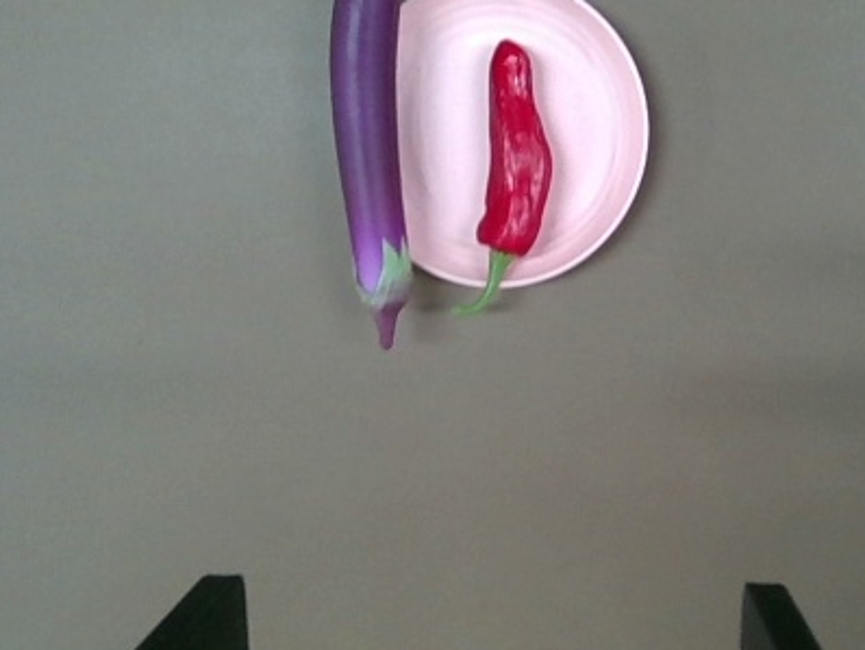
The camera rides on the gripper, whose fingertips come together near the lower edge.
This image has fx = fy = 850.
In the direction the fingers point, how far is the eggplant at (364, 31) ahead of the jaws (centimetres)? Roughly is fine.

35

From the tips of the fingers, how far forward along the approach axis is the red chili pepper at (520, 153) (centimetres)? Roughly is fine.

38

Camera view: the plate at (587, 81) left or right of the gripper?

right

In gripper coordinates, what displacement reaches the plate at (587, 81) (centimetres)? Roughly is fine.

right 4 / up 18 / forward 40

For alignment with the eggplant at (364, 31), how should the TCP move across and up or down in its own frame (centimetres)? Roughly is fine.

left 10 / up 20

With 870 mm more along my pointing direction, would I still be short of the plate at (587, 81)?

No

